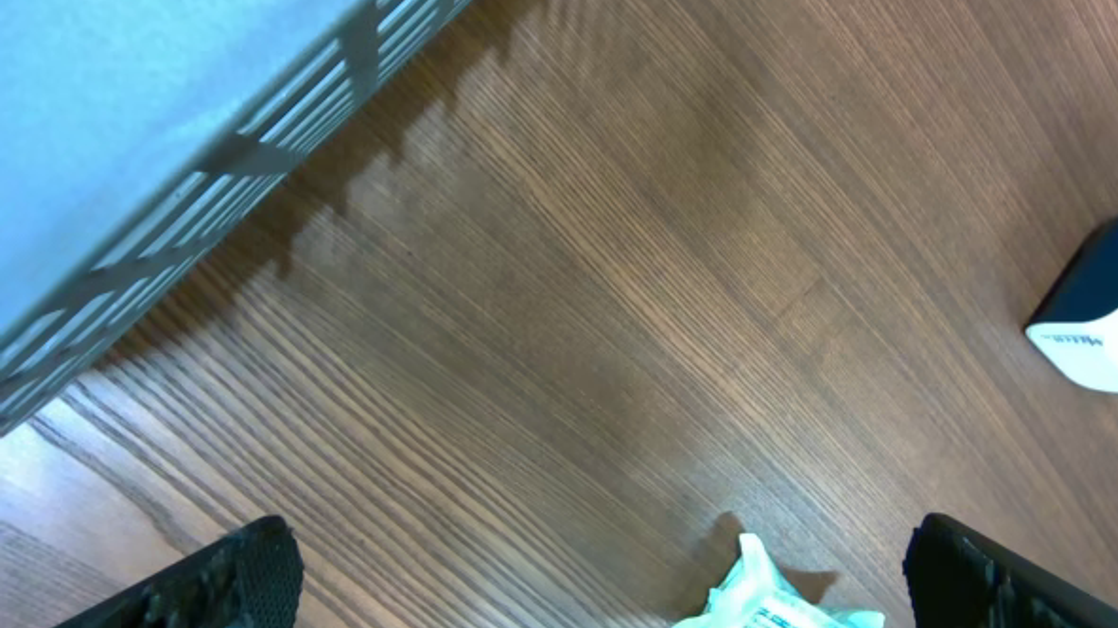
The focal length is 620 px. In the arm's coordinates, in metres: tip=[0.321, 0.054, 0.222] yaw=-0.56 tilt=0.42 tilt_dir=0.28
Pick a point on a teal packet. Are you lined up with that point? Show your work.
Teal packet: pixel (759, 625)
Where the gripper would land: (476, 331)
Offset right in the picture: about 0.153 m
Offset up in the picture: about -0.169 m
Picture right, in the arm's axes = (cos(yaw), sin(yaw)) = (cos(-0.56), sin(-0.56)) = (0.847, -0.531)
Picture up, in the arm's axes = (-sin(yaw), cos(yaw)) = (0.531, 0.847)
Move = offset right * picture right + offset up * picture up = 0.153 * (0.847, -0.531) + (-0.169) * (0.531, 0.847) = (0.040, -0.224) m
Target = tip + move = (0.321, 0.054) + (0.040, -0.224) = (0.361, -0.170) m
Distance to move = sqrt(0.040^2 + (-0.224)^2) = 0.228 m
Lined up (within 0.02 m)? 0.228 >= 0.02, so no
